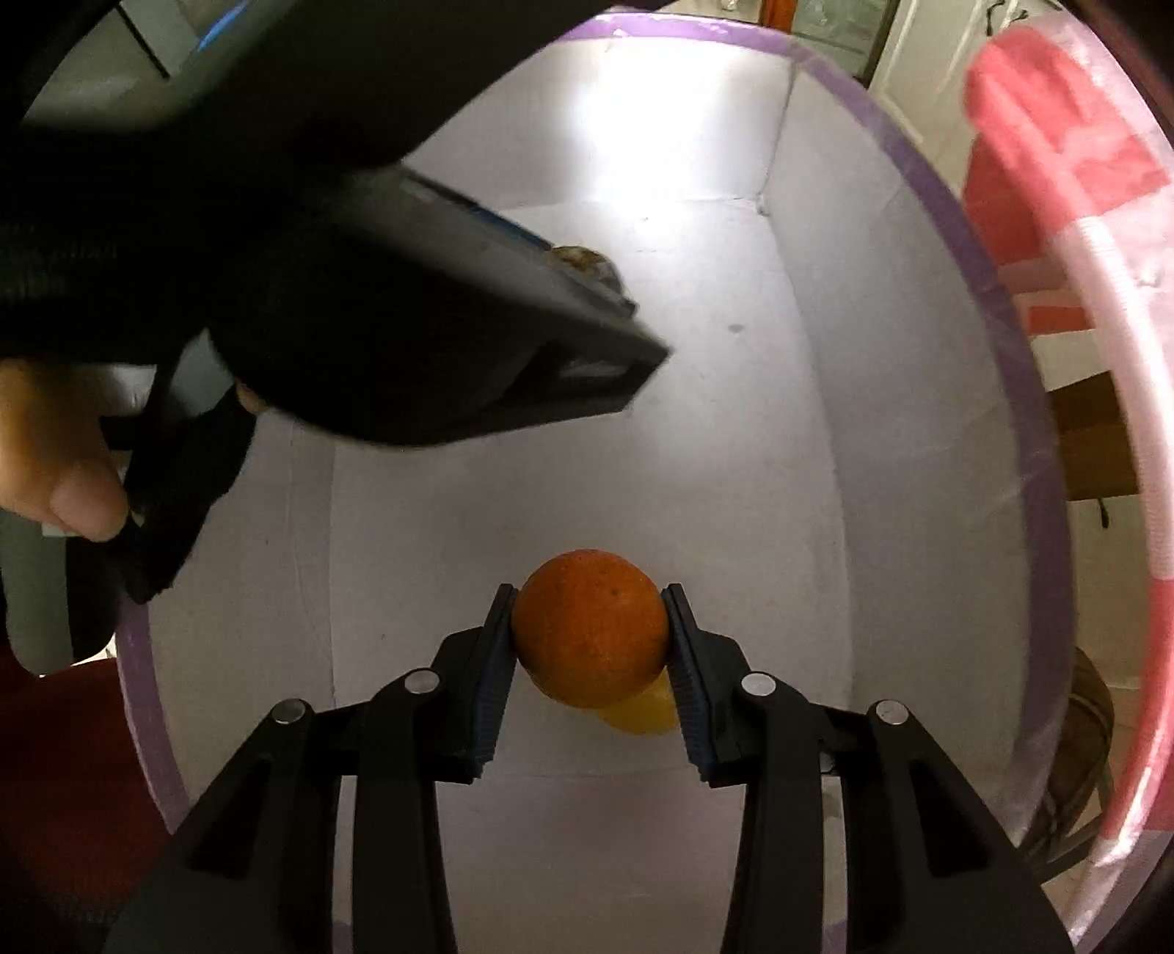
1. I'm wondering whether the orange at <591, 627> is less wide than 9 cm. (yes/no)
yes
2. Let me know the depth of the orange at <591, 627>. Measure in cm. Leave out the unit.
9.3
